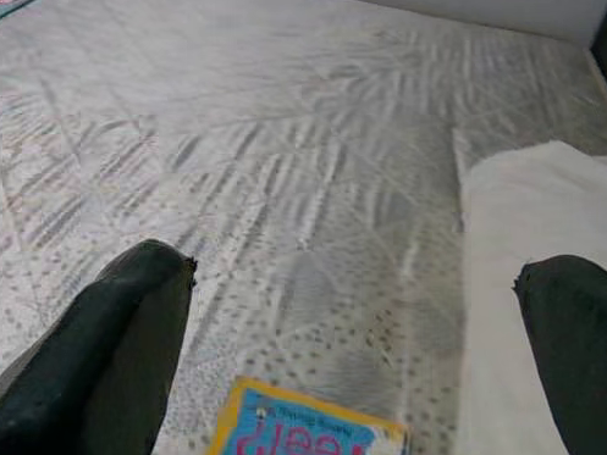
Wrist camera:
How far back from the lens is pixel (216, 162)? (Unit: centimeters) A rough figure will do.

About 72 cm.

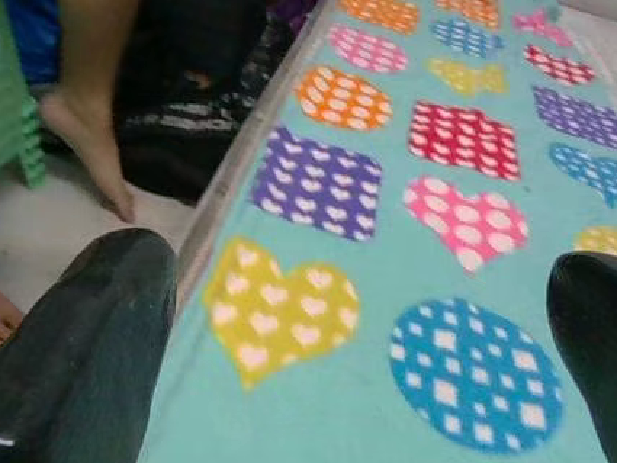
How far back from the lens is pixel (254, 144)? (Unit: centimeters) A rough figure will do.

About 59 cm.

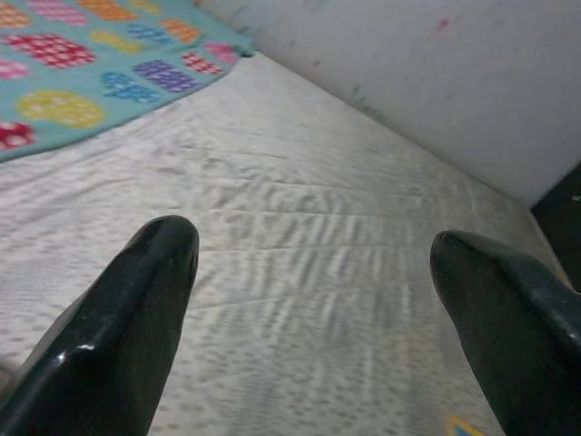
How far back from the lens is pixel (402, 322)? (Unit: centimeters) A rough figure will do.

About 65 cm.

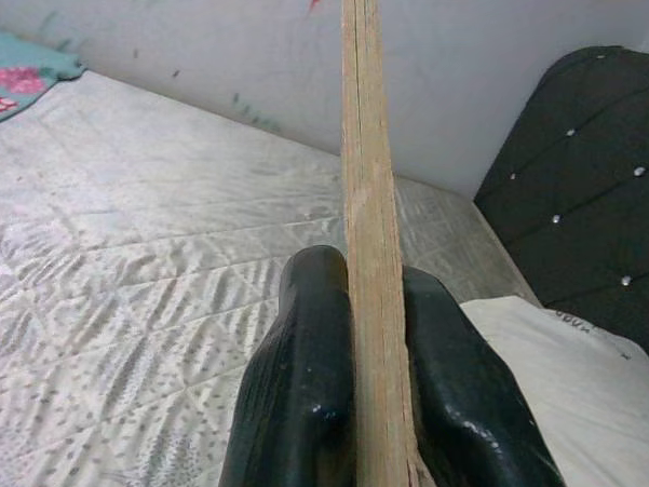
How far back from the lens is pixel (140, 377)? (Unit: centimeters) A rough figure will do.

About 52 cm.

